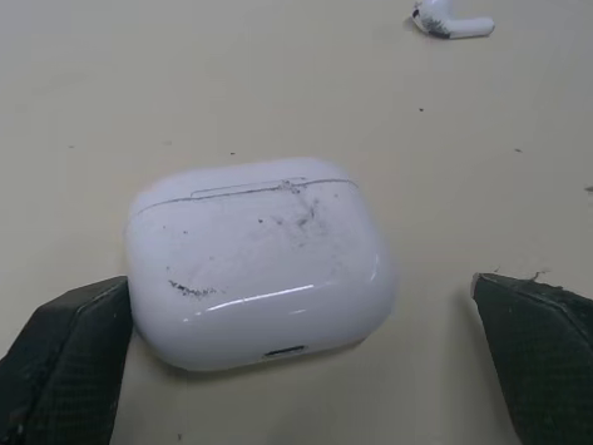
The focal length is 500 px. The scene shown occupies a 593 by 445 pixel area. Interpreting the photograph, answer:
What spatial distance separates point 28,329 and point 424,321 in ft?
0.25

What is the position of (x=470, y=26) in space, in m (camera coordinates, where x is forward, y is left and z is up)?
(0.194, -0.066, 0.074)

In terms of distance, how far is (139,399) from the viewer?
9.0 centimetres

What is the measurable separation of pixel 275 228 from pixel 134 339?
0.123 feet

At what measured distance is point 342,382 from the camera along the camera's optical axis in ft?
0.32

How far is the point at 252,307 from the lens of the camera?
83 mm

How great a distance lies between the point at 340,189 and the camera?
0.10 metres

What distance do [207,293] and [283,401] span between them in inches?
1.09

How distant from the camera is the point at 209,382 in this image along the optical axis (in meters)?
0.09

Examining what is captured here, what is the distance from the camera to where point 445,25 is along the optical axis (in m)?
0.19

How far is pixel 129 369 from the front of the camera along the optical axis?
0.306ft

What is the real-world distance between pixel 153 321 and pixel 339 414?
0.04 metres

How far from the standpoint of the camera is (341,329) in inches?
3.46

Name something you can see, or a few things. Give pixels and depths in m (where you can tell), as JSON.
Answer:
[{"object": "closed earbud case", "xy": [257, 258], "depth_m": 0.088}, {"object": "worktop", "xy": [16, 103]}]

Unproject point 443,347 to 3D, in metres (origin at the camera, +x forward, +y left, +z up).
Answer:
(0.103, -0.030, -0.026)
